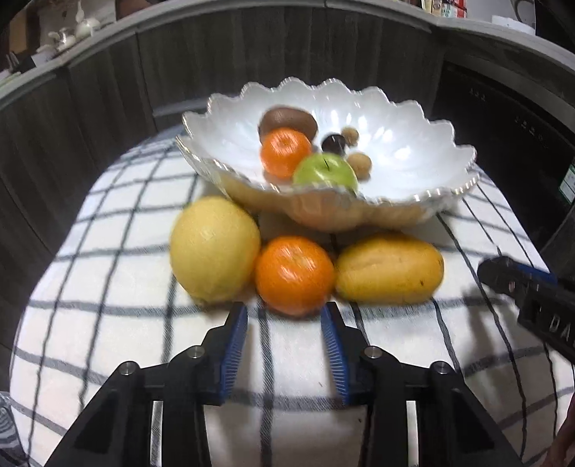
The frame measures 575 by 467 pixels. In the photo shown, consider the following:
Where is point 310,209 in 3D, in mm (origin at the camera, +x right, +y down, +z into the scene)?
(12, -13, 123)

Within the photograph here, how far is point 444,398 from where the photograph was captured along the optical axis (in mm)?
47

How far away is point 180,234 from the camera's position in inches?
4.59

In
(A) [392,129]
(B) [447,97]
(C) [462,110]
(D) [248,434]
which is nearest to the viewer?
(D) [248,434]

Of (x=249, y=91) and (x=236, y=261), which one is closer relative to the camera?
(x=236, y=261)

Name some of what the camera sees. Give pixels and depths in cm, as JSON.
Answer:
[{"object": "lemon", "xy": [214, 249], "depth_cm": 11.2}]

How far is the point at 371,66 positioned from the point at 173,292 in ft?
2.660

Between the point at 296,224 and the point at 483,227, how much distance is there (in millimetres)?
207

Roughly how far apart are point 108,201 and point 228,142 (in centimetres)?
15.6

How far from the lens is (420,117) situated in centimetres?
24.0

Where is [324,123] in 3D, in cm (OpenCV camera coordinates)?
(5.1, -15.2, 29.9)

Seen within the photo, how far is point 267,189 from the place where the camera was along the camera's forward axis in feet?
0.405

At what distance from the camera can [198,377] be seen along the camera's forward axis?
0.197 ft

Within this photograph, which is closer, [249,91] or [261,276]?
[261,276]

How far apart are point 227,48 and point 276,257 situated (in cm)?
73.8

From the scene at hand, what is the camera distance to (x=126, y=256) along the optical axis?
163mm

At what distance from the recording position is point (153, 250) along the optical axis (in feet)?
0.553

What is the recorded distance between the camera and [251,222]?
0.137 meters
